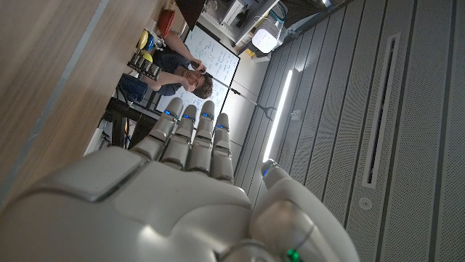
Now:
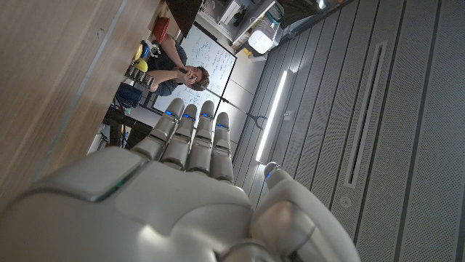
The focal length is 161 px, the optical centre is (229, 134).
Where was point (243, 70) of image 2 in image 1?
[246, 72]
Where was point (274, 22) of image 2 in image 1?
[278, 21]
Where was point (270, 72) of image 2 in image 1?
[274, 72]
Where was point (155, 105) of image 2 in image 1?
[157, 107]
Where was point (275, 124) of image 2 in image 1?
[281, 123]
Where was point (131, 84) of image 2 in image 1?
[136, 75]
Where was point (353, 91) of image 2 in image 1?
[365, 87]
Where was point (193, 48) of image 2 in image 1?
[196, 49]
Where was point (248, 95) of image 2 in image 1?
[252, 96]
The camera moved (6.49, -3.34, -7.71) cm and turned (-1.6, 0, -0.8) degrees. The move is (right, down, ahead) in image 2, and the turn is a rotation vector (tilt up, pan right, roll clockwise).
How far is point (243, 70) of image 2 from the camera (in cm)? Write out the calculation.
Same point in image 1: (246, 72)
Lens distortion: small, but non-square pixels can throw off triangulation
Depth ≈ 283.9 cm
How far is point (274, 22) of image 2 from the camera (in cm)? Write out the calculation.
Same point in image 1: (278, 21)
Lens distortion: small, but non-square pixels can throw off triangulation
Depth ≈ 211.4 cm
